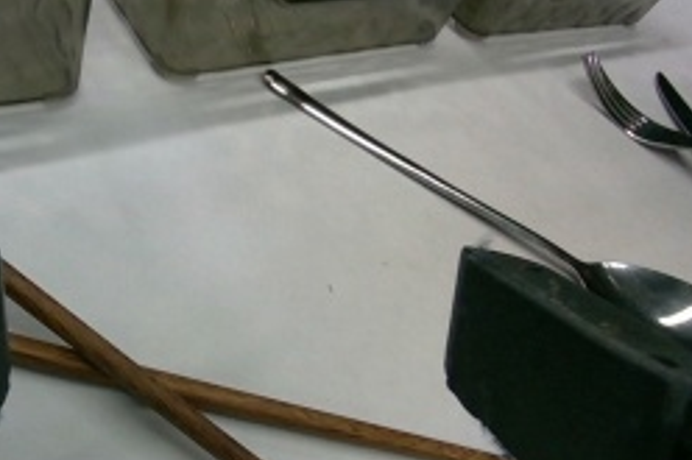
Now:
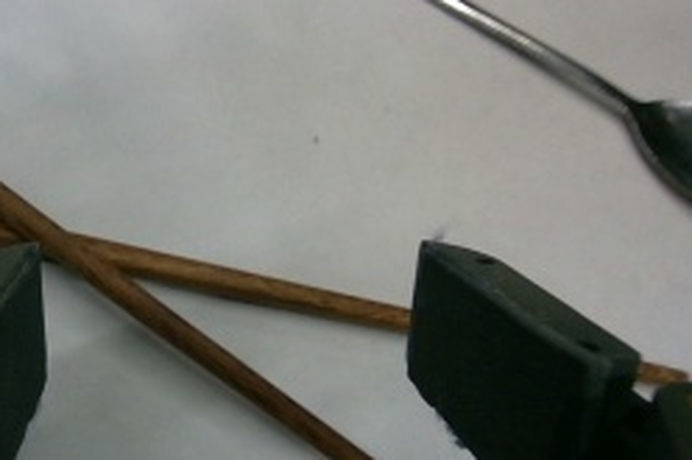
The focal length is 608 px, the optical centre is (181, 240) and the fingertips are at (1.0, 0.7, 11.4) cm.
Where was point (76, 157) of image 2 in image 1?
[134, 298]
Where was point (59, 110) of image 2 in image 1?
[117, 256]
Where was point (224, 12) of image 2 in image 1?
[247, 180]
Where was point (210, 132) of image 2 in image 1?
[243, 279]
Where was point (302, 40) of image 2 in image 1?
[312, 204]
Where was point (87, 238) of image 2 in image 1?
[149, 369]
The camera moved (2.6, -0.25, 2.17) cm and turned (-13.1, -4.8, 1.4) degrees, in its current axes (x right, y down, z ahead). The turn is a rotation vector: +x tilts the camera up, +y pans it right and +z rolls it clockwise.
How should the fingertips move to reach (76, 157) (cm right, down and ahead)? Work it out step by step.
Match in image 1: (134, 298)
Lens distortion: small
Corrected for the turn = (134, 298) rotated by (13.1, 4.8, -1.4) degrees = (185, 159)
Parallax in x = 185 - 76 = 109 px
Pixels from centre = 185 - 181 = 4 px
Depth = (focal length * move right - pixels from centre * move ahead) / parallax = (608 * 2.6 - 4 * 2.17) / 109 = (1580.8 - 8.68) / 109 = 1572.12 / 109 = 14.4 cm
Right of the camera = (x - centre x) * depth / focal length = (76 - 181) * 14.4 / 608 = -2.5 cm
Down from the camera = (y - centre y) * depth / focal length = (157 - 240) * 14.4 / 608 = -2.0 cm
Offset = (right, down, depth) - fingertips = (-2.5, -2.0, 14.4) - (1.0, 0.7, 11.4) = (-3.5, -2.7, 3.0) cm
Is that point where the fingertips would close? no
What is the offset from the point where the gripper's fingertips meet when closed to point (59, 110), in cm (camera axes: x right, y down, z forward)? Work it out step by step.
Match in image 1: (117, 256)
Lens distortion: small
Corrected for the turn = (117, 256) rotated by (13.1, 4.8, -1.4) degrees = (166, 116)
Parallax in x = 166 - 59 = 107 px
Pixels from centre = 166 - 181 = -15 px
Depth = (focal length * move right - pixels from centre * move ahead) / parallax = (608 * 2.6 - (-15) * 2.17) / 107 = (1580.8 - (-32.55)) / 107 = 1613.35 / 107 = 15.1 cm
Right of the camera = (x - centre x) * depth / focal length = (59 - 181) * 15.1 / 608 = -3.0 cm
Down from the camera = (y - centre y) * depth / focal length = (110 - 240) * 15.1 / 608 = -3.2 cm
Offset = (right, down, depth) - fingertips = (-3.0, -3.2, 15.1) - (1.0, 0.7, 11.4) = (-4.0, -3.9, 3.7) cm
Is that point where the fingertips would close? no
